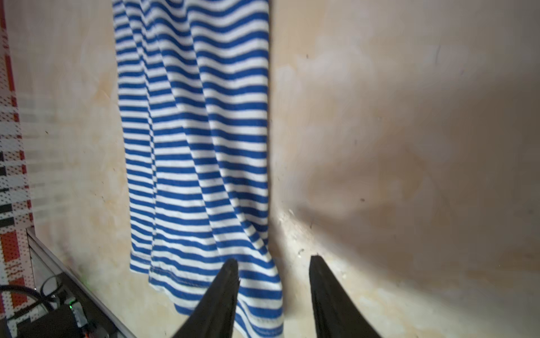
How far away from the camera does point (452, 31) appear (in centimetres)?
7.9

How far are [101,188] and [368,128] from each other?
313 millimetres

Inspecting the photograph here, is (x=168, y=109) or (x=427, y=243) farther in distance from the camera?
(x=168, y=109)

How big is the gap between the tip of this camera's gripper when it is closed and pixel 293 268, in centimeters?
3.8

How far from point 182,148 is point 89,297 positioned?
1.148ft

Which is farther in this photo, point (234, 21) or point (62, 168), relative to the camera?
point (62, 168)

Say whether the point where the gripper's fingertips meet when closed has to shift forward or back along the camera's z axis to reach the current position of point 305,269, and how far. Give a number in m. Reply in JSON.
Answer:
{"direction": "forward", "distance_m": 0.028}

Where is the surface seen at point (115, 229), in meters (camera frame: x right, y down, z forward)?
(-0.201, 0.077, 0.241)

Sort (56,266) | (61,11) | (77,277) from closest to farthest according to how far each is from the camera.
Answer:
1. (61,11)
2. (77,277)
3. (56,266)

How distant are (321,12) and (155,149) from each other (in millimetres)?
153

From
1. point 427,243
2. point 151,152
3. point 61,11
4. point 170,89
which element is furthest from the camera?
point 61,11

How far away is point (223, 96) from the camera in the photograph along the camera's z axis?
12.3cm

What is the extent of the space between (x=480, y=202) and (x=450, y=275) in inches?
1.38

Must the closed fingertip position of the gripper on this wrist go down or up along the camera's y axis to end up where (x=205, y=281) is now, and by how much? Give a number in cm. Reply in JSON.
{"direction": "down", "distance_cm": 3.9}

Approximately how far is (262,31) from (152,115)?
114 millimetres

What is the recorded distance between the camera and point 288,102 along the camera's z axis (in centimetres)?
11.4

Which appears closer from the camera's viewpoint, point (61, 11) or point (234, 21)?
point (234, 21)

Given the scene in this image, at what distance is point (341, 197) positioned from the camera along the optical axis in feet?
0.351

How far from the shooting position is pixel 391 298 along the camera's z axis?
3.97 inches

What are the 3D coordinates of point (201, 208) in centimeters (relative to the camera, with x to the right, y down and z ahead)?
(-5.7, 3.2, 14.9)

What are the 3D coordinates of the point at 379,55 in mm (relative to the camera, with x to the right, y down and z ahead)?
(51, -49, 91)

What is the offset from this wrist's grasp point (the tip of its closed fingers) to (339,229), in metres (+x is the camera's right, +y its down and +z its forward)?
(0.039, -0.015, 0.015)

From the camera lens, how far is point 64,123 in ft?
0.919

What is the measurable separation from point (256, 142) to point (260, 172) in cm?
1.8

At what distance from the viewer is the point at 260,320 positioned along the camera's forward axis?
0.125 m

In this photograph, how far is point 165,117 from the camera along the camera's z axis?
15.3cm

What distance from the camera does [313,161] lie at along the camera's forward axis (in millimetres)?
112
